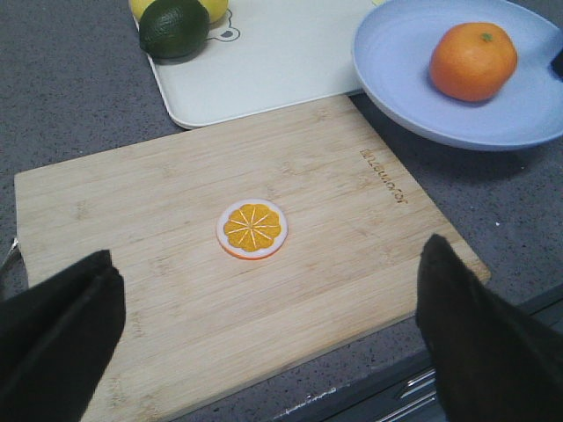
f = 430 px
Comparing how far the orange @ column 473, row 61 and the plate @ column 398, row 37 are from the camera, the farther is the plate.
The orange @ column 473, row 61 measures 7 cm across.
